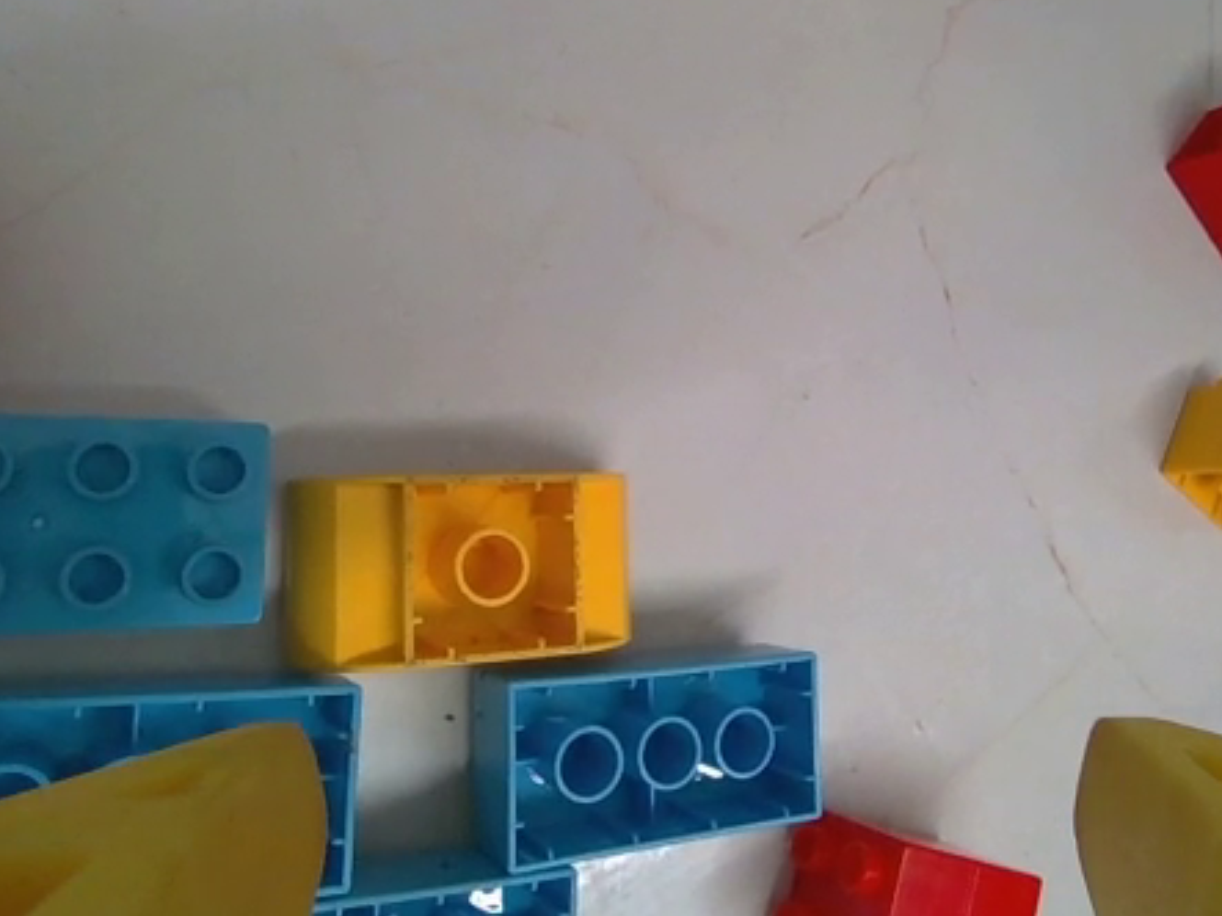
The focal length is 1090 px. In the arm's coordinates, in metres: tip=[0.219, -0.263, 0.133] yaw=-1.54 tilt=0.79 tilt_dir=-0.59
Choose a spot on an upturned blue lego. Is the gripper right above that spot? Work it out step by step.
Upturned blue lego: at (646, 757)
Spot straight below the gripper: (400, 678)
Gap right in the picture ≈ 0.048 m
Gap up in the picture ≈ -0.018 m
Picture right, in the arm's axes = (cos(yaw), sin(yaw)) = (cos(-1.54), sin(-1.54)) = (0.031, -1.000)
Picture up, in the arm's axes = (-sin(yaw), cos(yaw)) = (1.000, 0.031)
Move = gap right × picture right + gap up × picture up = 0.048 × (0.031, -1.000) + (-0.018) × (1.000, 0.031) = (-0.017, -0.049) m
Target = tip + move = (0.219, -0.263) + (-0.017, -0.049) = (0.202, -0.312) m
Length of the move = √((-0.017)² + (-0.049)²) = 0.052 m
Lined up (within 0.02 m)? 0.052 ≥ 0.02, so no
